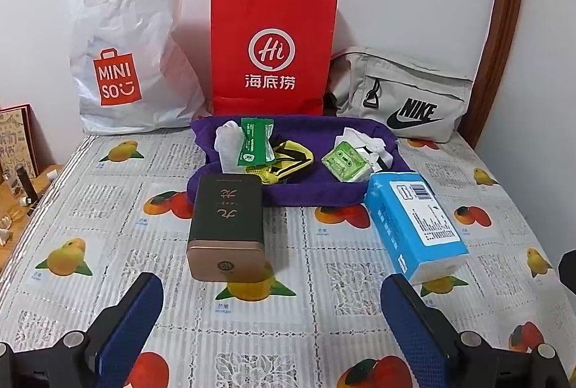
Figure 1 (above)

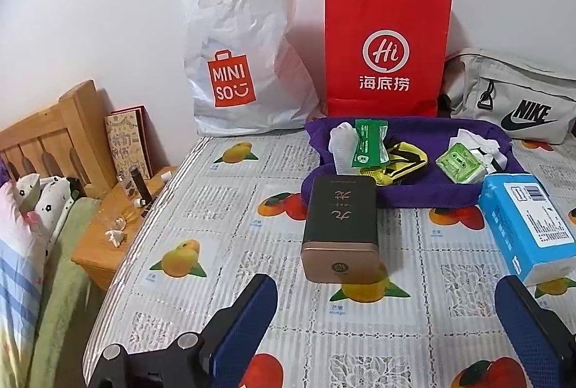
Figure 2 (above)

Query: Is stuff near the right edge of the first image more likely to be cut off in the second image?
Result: yes
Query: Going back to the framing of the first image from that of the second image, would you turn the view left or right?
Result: right
